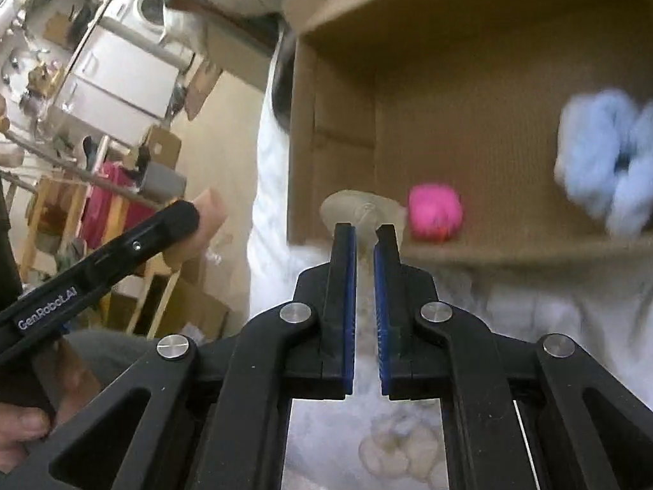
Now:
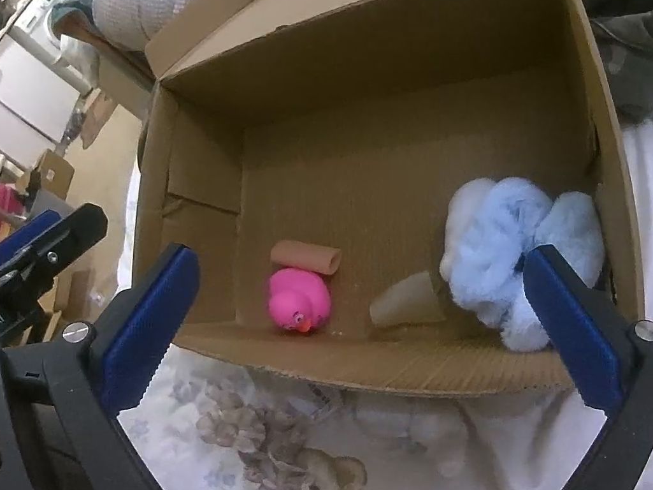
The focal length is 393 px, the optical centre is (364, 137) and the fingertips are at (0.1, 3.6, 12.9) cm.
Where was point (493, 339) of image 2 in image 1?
[598, 230]
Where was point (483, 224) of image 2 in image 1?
[588, 127]
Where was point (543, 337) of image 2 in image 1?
[641, 219]
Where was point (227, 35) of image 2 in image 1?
out of view
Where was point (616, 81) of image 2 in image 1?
out of view
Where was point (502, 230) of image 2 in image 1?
[604, 131]
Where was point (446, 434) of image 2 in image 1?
[562, 319]
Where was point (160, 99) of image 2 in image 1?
[301, 51]
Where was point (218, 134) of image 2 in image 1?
[352, 76]
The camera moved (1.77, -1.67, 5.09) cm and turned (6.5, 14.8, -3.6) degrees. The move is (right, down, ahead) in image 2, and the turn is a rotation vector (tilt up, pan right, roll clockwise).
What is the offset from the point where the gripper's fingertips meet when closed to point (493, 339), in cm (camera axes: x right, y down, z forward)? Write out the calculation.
Match in image 1: (598, 230)
Lens distortion: too large to triangulate
Depth ≈ 19.4 cm
Right of the camera ≈ 7.3 cm
Down from the camera ≈ 11.5 cm
From the fingertips = (right, down, depth) - fingertips = (7.3, 11.5, 19.4) - (0.1, 3.6, 12.9) = (7.2, 7.9, 6.5) cm
Would the fingertips close on that exact spot? no
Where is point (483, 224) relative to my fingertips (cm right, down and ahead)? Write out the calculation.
Match in image 1: (588, 127)
Lens distortion: large, but it has little effect on this depth
Without the rotation = (588, 127) rotated by (-6.5, -14.8, 3.6) degrees = (468, 180)
Disparity in y = 180 - 224 = -44 px
Pixels from centre = 180 - 137 = 43 px
Depth = (focal length * move down - pixels from centre * move ahead) / disparity = (393 * (-1.67) - 43 * 5.09) / (-44) = (-656.31 - 218.87) / (-44) = -875.18 / (-44) = 19.9 cm
Right of the camera ≈ 6.3 cm
Down from the camera ≈ 4.7 cm
From the fingertips = (right, down, depth) - fingertips = (6.3, 4.7, 19.9) - (0.1, 3.6, 12.9) = (6.2, 1.1, 7.0) cm
Would the fingertips close on that exact spot? no
